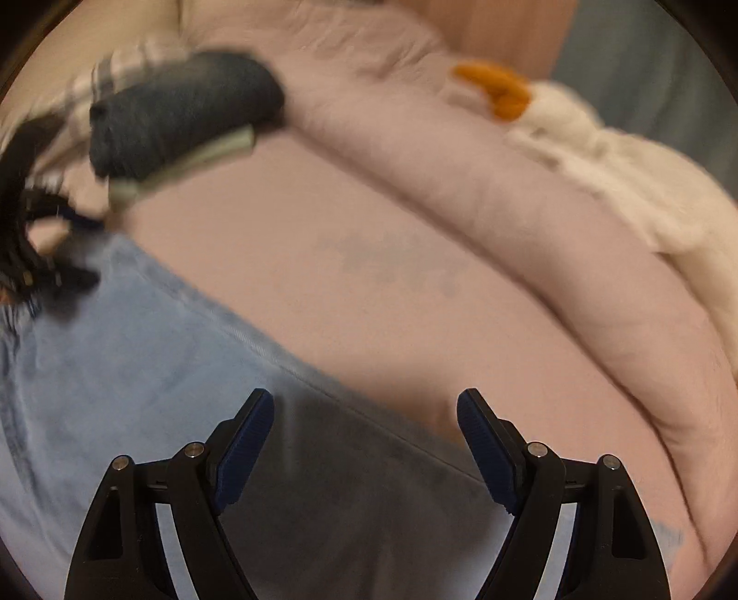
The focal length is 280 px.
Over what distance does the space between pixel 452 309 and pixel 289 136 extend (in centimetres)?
29.1

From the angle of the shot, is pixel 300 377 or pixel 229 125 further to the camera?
pixel 229 125

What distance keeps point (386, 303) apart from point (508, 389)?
0.324 feet

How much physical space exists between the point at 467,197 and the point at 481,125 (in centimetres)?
16.0

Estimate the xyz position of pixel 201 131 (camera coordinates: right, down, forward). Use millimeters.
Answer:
(-159, -177, 193)

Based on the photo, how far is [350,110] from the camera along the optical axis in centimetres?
25.8

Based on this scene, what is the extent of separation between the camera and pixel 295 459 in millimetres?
118

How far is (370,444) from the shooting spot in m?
0.130

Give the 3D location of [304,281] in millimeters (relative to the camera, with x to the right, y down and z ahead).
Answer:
(-43, -24, 184)

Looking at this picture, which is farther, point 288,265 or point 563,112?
point 563,112

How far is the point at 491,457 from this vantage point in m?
0.077

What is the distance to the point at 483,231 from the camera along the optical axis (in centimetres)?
23.6

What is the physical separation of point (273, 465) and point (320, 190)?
23.2 cm

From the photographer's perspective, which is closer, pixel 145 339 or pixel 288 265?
pixel 145 339

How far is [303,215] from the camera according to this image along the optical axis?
8.78 inches

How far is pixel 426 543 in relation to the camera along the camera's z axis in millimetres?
105

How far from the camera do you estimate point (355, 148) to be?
10.84 inches

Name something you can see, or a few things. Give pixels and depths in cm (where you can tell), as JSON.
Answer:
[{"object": "pants", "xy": [139, 379], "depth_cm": 11.3}, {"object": "white plush goose", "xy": [600, 153]}]
